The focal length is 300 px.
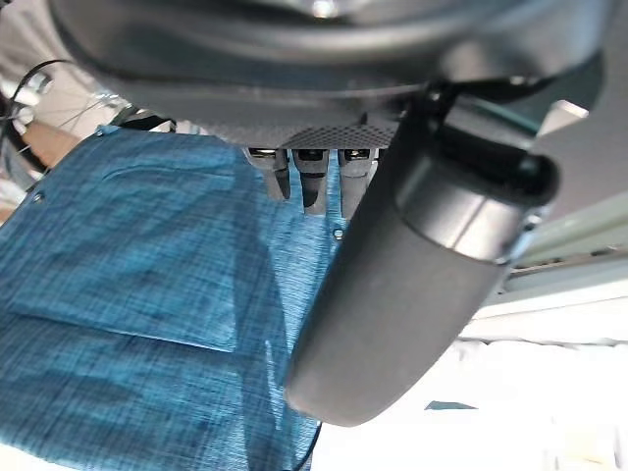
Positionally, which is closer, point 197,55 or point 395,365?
point 197,55

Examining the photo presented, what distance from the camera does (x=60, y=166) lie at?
444 millimetres

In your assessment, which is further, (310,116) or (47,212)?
(47,212)

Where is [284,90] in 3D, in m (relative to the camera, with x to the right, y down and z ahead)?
(-0.008, -0.028, 0.053)

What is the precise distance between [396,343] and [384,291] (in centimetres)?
1.4

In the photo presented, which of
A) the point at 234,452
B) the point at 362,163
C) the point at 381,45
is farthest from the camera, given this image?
the point at 234,452

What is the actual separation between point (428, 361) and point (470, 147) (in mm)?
49

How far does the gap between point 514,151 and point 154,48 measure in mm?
64

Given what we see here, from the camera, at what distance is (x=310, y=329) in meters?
0.078

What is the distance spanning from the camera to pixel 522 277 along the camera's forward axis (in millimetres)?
324

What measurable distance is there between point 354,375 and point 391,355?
0.038 feet

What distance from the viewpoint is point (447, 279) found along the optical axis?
60 millimetres

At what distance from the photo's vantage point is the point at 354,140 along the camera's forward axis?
88mm

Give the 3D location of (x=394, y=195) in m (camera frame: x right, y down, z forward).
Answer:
(0.013, -0.010, 0.058)

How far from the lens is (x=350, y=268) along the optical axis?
66mm

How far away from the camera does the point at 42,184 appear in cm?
41.3

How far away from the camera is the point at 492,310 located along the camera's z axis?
1.115 ft

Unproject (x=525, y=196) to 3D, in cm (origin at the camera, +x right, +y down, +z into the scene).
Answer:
(3.5, -0.9, 5.2)

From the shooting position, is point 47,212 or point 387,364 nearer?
point 387,364

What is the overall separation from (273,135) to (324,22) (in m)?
0.049

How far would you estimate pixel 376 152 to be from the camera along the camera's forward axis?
0.381 feet

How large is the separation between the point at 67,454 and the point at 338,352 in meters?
0.269

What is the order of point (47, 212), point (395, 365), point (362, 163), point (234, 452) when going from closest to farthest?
point (395, 365)
point (362, 163)
point (234, 452)
point (47, 212)
